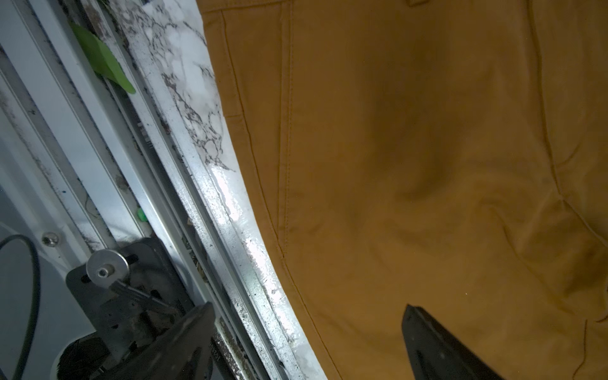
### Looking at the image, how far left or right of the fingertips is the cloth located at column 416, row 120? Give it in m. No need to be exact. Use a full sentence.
The side-to-side move that centers the gripper on the cloth located at column 416, row 120 is 0.08 m to the right.

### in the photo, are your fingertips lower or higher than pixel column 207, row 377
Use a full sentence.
In the photo, the fingertips appear higher than pixel column 207, row 377.

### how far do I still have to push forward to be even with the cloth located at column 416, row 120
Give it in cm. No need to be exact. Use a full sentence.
Depth-wise, along the approach, the cloth located at column 416, row 120 lies in front of the fingers by 10 cm.

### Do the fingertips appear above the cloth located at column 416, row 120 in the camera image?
No.

